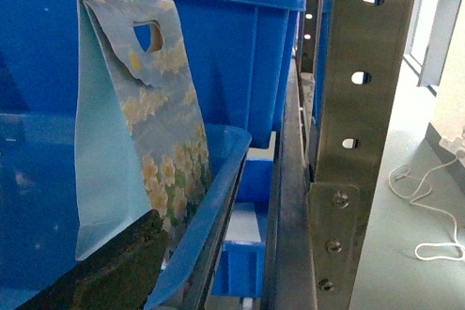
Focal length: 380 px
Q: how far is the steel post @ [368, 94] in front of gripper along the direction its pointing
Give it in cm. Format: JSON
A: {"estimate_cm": 15.1}
